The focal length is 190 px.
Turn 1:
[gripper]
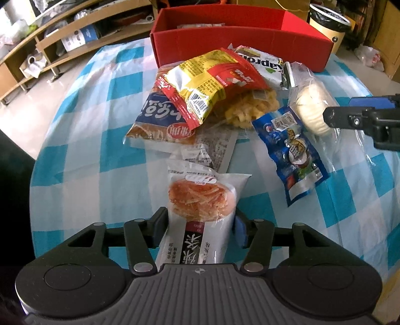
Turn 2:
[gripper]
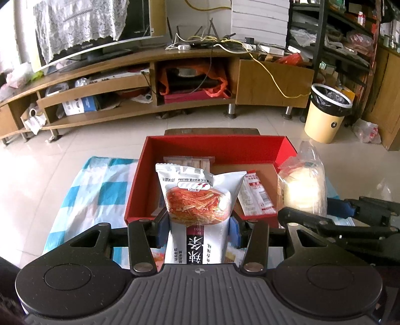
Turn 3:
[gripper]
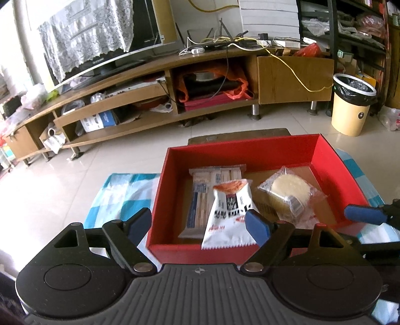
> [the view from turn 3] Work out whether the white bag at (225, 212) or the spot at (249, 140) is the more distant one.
spot at (249, 140)
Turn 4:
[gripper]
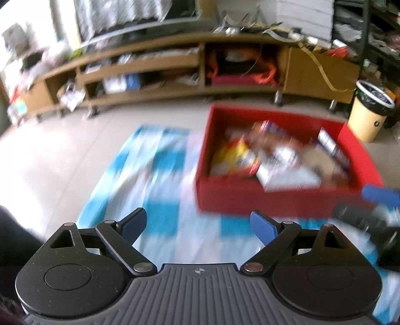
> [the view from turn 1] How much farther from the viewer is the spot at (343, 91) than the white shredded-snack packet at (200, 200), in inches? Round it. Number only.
4
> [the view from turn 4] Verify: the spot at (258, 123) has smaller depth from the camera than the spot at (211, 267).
no
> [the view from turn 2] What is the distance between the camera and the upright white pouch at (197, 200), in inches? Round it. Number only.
5
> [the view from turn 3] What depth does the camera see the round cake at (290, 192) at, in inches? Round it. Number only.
9
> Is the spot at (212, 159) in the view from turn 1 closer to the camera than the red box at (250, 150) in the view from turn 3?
yes
